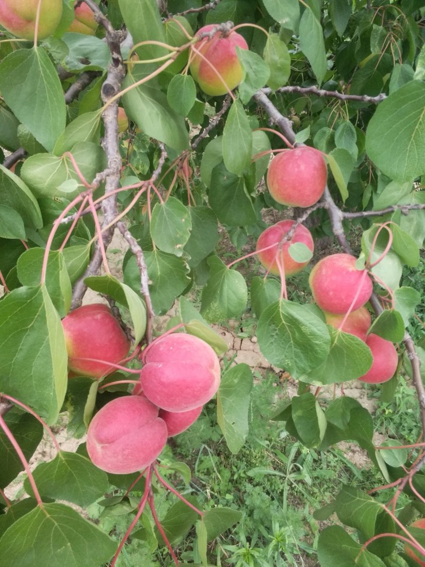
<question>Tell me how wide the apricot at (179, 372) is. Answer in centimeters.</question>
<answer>4.6</answer>
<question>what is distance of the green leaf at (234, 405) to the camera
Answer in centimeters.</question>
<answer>34.6</answer>
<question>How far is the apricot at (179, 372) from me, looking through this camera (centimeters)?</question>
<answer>28.0</answer>
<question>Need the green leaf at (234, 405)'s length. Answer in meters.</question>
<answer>0.060</answer>
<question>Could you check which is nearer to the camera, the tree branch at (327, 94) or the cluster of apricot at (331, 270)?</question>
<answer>cluster of apricot</answer>
